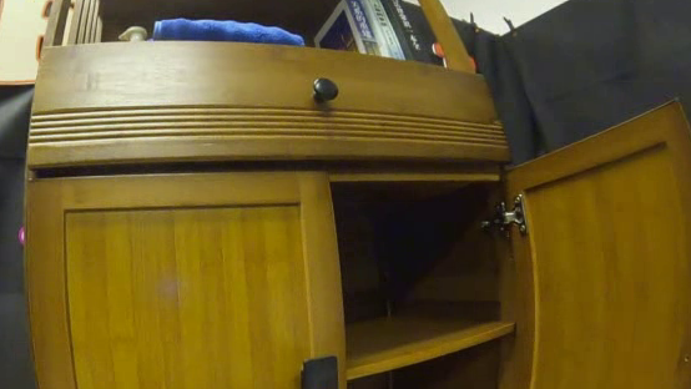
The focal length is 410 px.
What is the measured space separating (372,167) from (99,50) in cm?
29.5

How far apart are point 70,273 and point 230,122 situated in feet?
0.651

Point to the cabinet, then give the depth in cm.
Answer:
(265, 125), 34.6 cm

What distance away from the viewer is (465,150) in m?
0.454

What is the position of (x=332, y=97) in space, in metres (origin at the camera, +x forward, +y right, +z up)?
(0.371, -0.008, 0.103)

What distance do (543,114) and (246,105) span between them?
3.321ft

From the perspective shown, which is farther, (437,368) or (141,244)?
(437,368)

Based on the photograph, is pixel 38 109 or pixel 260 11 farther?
pixel 260 11

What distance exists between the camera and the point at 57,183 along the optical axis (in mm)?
254

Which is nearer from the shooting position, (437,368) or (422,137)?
(422,137)

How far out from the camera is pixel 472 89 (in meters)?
0.503

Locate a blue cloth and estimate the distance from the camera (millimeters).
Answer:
(227,30), 390 millimeters

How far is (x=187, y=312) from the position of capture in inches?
11.25

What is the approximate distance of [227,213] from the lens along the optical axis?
32.0 cm

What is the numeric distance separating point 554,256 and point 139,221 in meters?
0.443

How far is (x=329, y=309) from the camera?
34.5 centimetres

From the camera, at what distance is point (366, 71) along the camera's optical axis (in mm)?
426

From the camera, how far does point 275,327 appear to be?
318 mm

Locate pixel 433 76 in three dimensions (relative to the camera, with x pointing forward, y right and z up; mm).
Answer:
(475, 118, 164)
